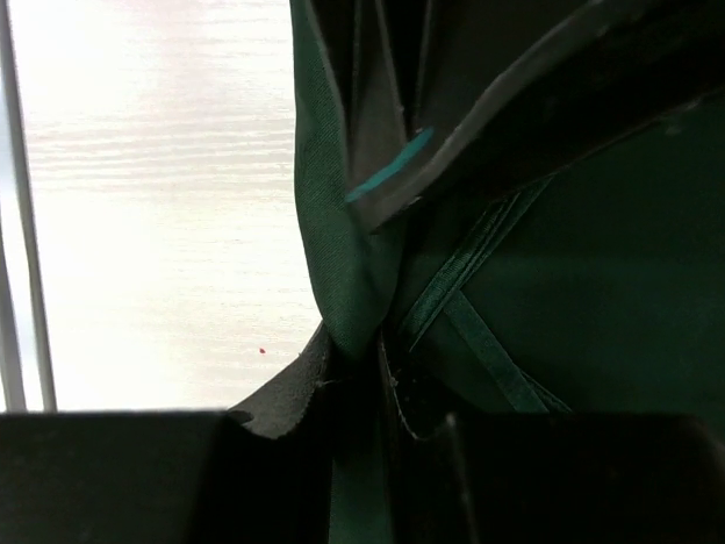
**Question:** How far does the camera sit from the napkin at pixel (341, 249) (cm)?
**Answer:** Estimated at 12.7 centimetres.

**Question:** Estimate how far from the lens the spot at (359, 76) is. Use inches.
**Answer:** I'd estimate 3.6 inches.

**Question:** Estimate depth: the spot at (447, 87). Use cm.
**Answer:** Close to 6.7 centimetres.

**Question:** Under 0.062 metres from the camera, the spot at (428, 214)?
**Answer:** nope

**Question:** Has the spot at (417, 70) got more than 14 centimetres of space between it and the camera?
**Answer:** nope

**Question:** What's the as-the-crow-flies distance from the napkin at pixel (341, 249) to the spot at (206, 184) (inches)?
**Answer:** They're about 2.4 inches apart.

